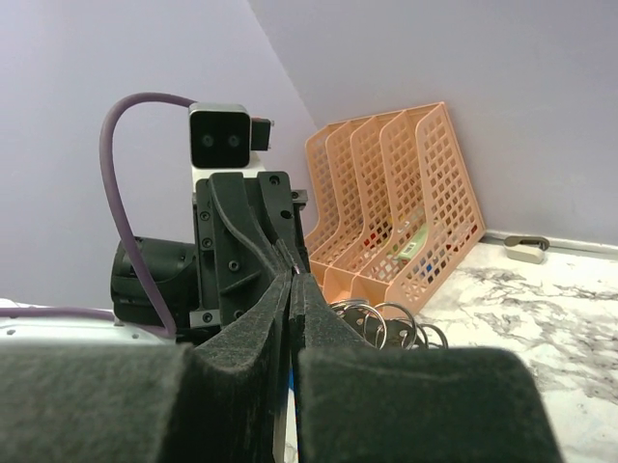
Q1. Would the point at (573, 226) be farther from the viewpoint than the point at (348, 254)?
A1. No.

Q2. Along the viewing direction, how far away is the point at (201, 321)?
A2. Seen from the camera, the point at (201, 321) lies at a depth of 22.3 cm.

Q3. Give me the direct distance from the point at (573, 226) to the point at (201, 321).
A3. A string stretched from the point at (573, 226) to the point at (201, 321) would measure 62.6 cm.

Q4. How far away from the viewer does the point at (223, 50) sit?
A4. The distance from the camera to the point at (223, 50) comes out to 77.5 cm.

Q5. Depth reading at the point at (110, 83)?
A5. The estimated depth of the point at (110, 83) from the camera is 66.4 cm.

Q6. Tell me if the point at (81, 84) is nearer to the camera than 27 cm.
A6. No.

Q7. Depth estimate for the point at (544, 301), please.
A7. The point at (544, 301) sits 55.1 cm from the camera.

